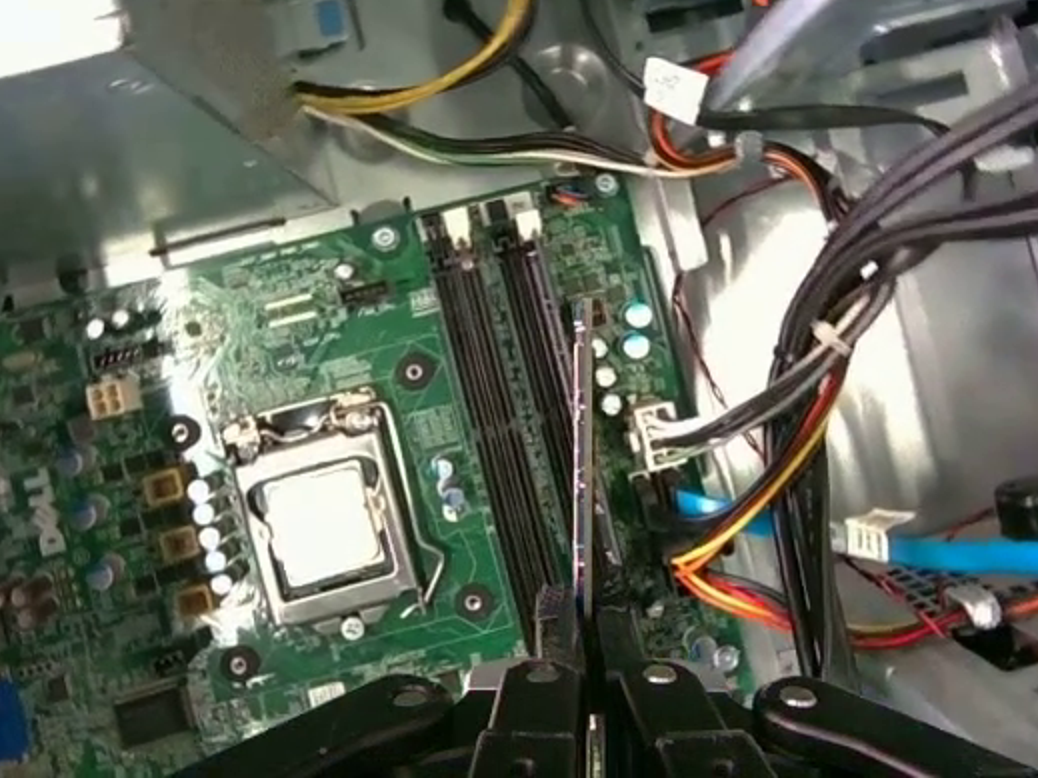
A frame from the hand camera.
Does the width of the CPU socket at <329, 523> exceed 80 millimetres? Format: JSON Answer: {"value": false}
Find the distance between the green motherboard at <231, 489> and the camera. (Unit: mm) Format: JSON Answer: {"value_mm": 245}
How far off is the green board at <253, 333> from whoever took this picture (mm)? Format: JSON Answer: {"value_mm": 250}
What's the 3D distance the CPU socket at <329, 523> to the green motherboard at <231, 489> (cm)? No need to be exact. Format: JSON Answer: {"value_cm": 3}
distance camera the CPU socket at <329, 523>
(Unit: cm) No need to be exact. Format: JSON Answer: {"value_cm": 24}
